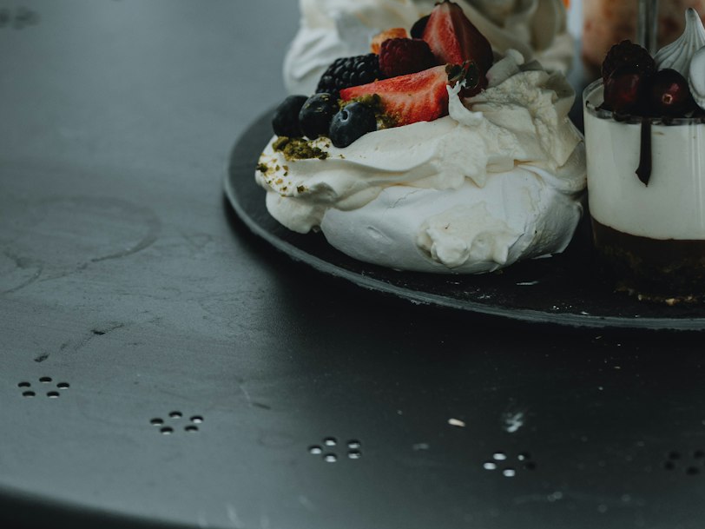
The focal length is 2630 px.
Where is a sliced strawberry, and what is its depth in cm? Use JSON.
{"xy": [411, 94], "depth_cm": 85.6}
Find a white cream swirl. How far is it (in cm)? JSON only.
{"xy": [446, 181], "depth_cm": 83.1}
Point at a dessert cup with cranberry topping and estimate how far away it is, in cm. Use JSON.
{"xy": [688, 172], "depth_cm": 80.3}
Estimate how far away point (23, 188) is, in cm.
93.1
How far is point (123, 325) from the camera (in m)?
0.83
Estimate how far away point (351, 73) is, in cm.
87.7
